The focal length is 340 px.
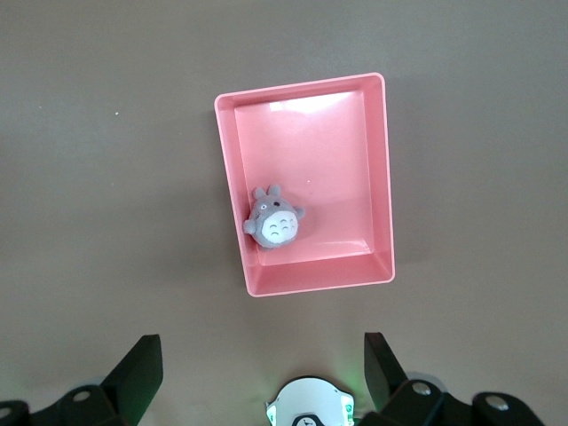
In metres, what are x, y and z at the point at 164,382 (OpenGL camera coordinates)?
(-0.264, -0.367, -0.741)

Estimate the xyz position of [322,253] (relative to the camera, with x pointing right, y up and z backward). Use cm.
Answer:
(6.9, -7.4, -65.0)

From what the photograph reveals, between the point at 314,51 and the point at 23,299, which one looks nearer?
the point at 314,51

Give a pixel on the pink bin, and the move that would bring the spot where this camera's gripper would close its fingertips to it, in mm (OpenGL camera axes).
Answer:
(373, 177), offset (160, 122, -425)

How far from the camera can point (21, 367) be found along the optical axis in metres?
0.740

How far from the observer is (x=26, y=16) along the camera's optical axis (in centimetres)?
54.8

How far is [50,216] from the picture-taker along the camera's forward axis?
25.24 inches

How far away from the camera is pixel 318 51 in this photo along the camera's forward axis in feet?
1.812

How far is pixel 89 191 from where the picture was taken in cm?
62.6

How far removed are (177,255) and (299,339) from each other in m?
0.298

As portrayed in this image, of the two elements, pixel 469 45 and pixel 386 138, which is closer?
pixel 386 138

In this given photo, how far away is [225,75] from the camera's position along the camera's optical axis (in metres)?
0.566

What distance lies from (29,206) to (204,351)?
44.0cm

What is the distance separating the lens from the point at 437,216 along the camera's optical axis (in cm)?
62.4

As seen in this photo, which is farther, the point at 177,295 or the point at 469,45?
the point at 177,295

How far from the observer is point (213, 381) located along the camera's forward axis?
2.418ft

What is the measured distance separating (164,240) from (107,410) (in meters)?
0.582

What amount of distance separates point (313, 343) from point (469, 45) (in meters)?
0.607
